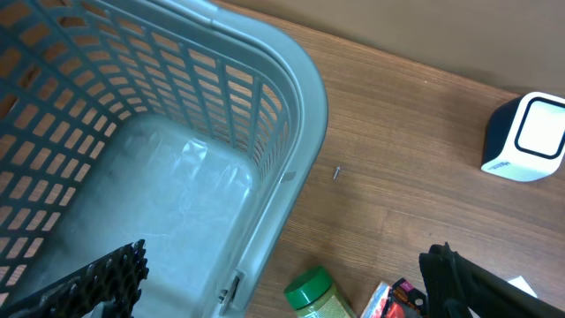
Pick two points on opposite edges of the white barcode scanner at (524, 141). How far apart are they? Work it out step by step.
True size ~ 14.2 cm
Edges: (519, 180), (531, 93)
Size in pixels = sqrt((531 - 519)**2 + (180 - 93)**2) = 88 px
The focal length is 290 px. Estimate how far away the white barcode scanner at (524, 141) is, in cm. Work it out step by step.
Distance from the camera = focal length * true size / size in pixels = 290 * 14.2 / 88 = 46.8 cm
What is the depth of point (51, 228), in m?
0.38
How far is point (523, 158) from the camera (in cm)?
42.9
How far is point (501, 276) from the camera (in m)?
0.45
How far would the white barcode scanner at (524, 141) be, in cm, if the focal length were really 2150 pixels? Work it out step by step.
Distance from the camera = focal length * true size / size in pixels = 2150 * 14.2 / 88 = 346.9 cm
